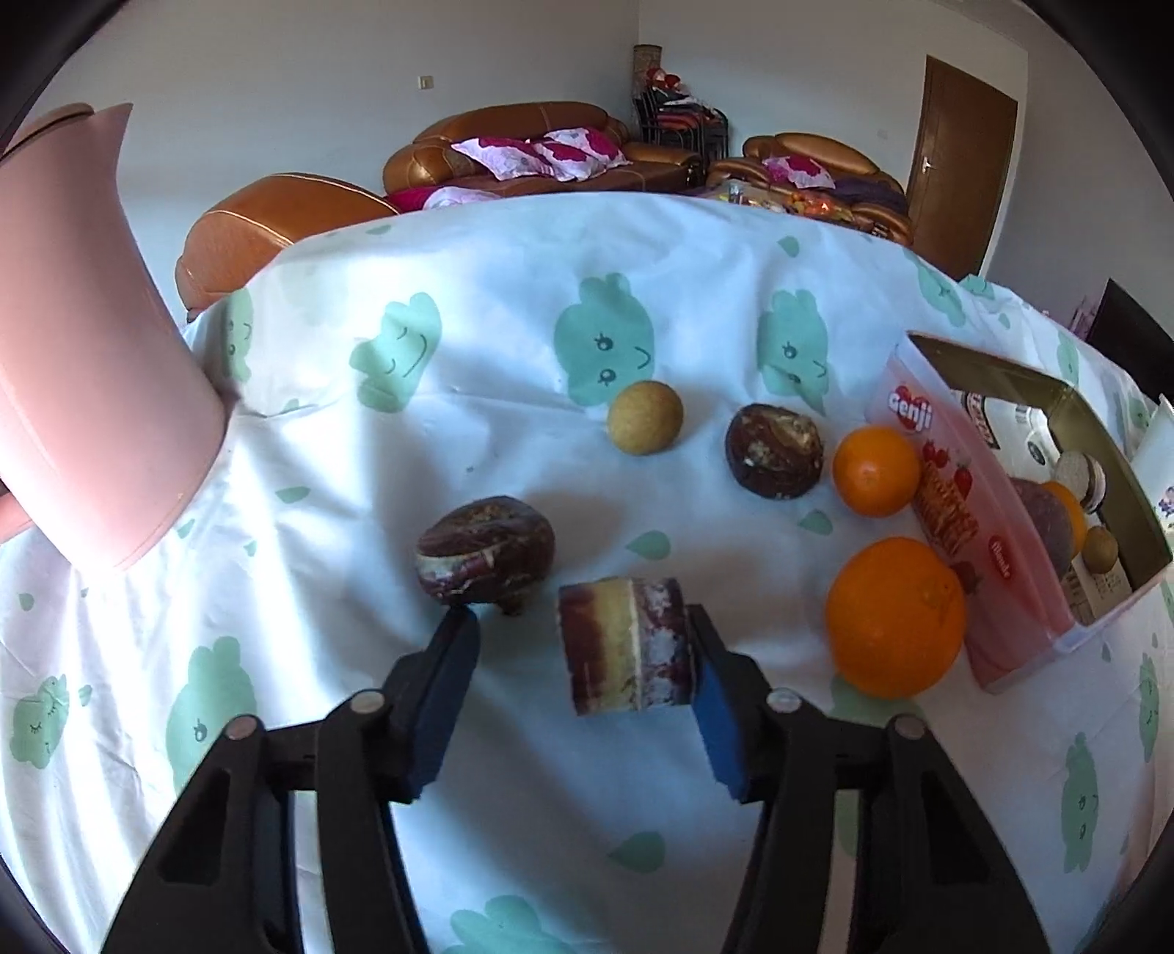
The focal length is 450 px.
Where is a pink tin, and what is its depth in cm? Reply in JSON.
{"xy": [953, 507], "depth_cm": 12.4}
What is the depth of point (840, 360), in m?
0.189
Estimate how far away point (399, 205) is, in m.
0.993
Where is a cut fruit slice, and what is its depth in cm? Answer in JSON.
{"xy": [623, 646], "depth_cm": 9.6}
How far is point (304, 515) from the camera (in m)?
0.135
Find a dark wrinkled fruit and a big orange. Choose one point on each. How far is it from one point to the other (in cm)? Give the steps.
Dark wrinkled fruit: at (484, 550), depth ≈ 10.6 cm
Big orange: at (896, 616), depth ≈ 9.0 cm
Difference in the image plane ≈ 10.5 cm
Depth difference = 10.6 - 9.0 = 1.6 cm
Distance = √(difference in the image plane² + depth difference²) = √(10.5² + 1.6²) = 10.6 cm
